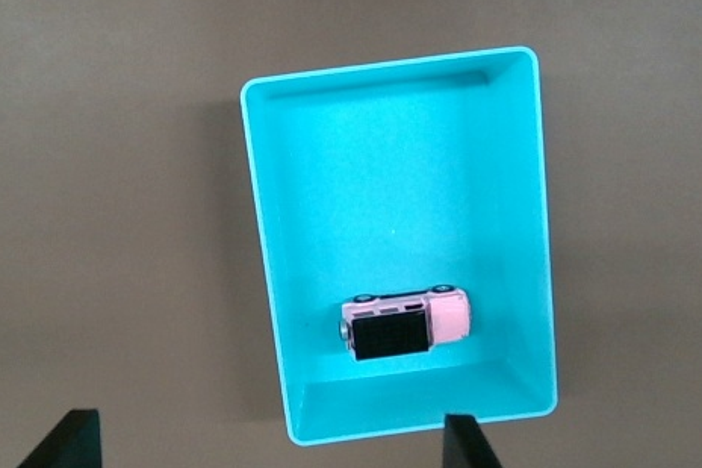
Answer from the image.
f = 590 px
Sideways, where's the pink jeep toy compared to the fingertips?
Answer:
10.1cm to the right
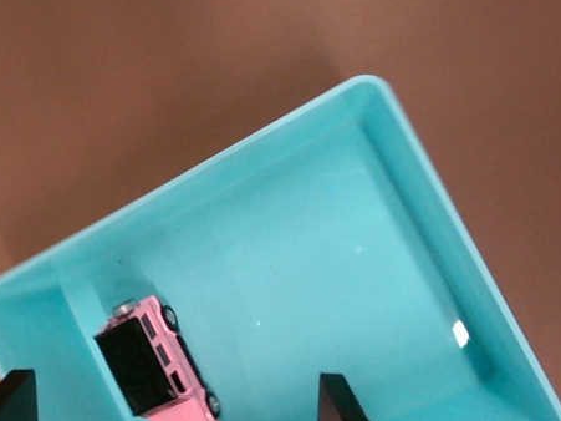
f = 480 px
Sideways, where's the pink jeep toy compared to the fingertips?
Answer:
4.0cm to the left
